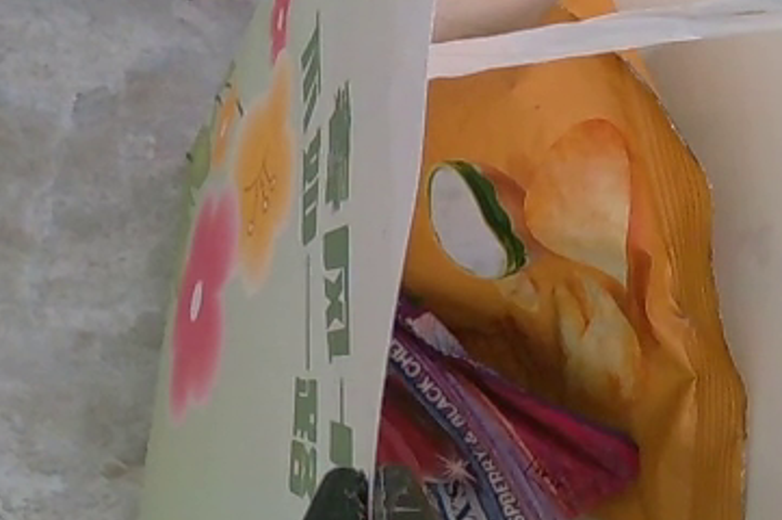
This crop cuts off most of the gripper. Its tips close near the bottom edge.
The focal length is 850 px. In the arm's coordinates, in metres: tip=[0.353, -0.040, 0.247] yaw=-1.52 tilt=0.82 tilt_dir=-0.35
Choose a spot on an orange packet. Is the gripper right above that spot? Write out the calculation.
Orange packet: pixel (620, 304)
Where the gripper would land: (110, 466)
Gap right in the image: about 0.111 m
Gap up in the image: about 0.042 m
Image right, in the arm's axes = (cos(yaw), sin(yaw)) = (cos(-1.52), sin(-1.52)) = (0.051, -0.999)
Image up, in the arm's axes = (-sin(yaw), cos(yaw)) = (0.999, 0.051)
Move = gap right * image right + gap up * image up = 0.111 * (0.051, -0.999) + 0.042 * (0.999, 0.051) = (0.048, -0.109) m
Goal = tip + move = (0.353, -0.040) + (0.048, -0.109) = (0.401, -0.149) m
Length of the move = sqrt(0.048^2 + (-0.109)^2) = 0.119 m
Lined up (within 0.02 m)? 0.119 >= 0.02, so no
